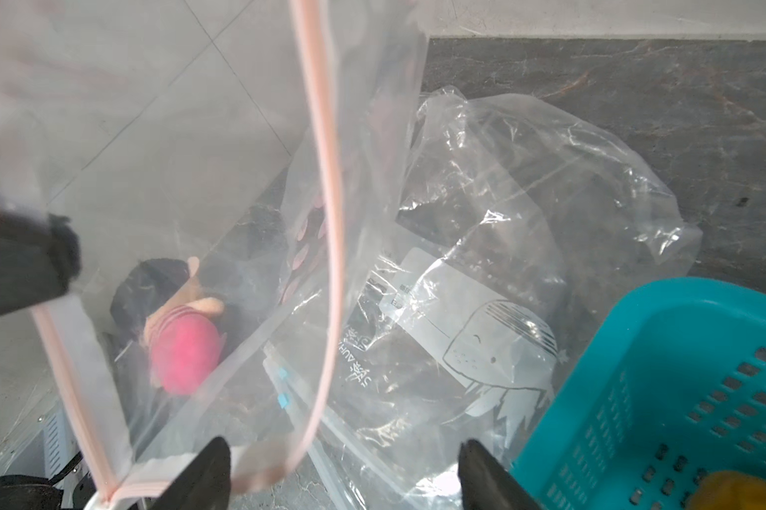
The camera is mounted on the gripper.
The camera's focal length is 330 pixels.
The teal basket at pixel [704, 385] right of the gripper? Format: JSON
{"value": true}

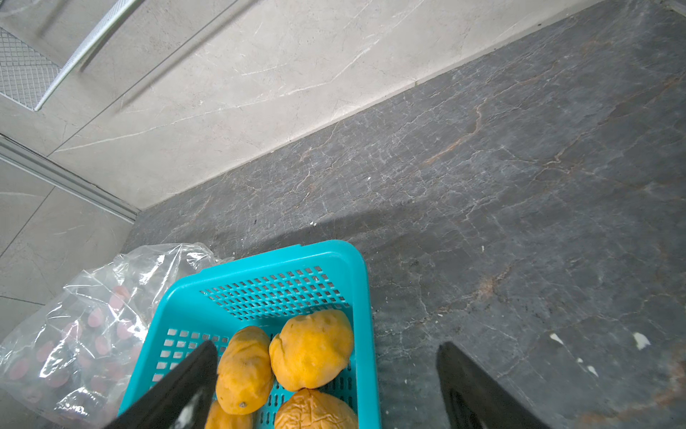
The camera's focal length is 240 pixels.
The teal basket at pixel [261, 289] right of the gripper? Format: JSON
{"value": false}

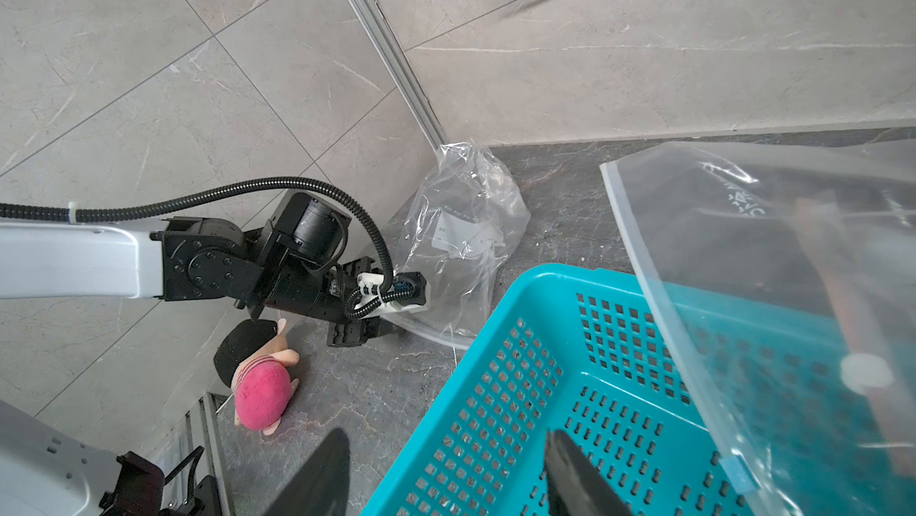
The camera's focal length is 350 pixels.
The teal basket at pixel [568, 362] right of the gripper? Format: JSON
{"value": true}

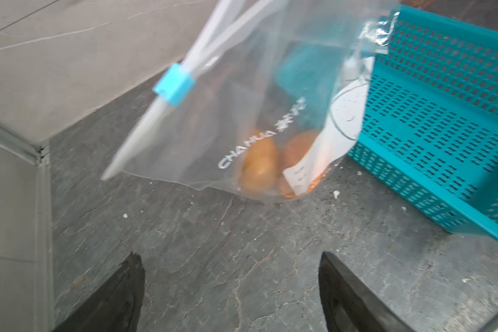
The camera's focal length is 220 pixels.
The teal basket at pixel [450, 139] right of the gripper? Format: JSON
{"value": true}

